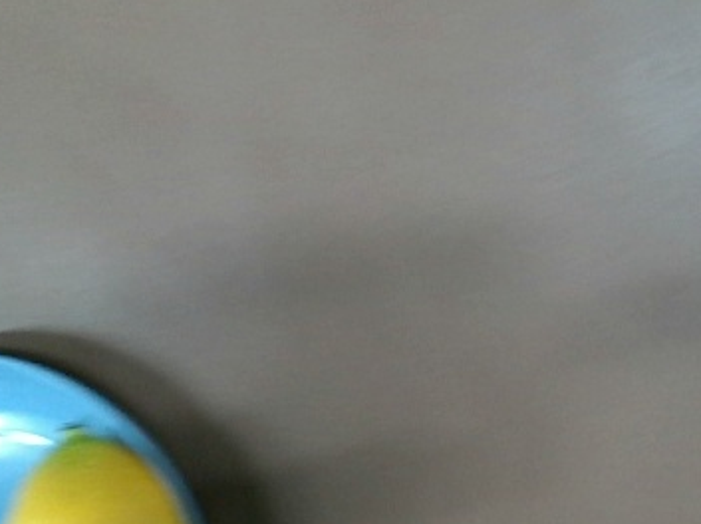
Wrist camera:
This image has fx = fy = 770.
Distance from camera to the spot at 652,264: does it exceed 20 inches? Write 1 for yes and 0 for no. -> 0
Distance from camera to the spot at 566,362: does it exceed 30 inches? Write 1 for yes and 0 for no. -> 0
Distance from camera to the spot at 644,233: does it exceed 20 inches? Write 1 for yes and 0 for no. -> 0
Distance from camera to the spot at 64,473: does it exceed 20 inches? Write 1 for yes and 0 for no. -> 0
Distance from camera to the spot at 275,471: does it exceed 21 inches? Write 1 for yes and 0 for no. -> 0
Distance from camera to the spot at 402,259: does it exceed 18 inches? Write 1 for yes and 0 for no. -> 0
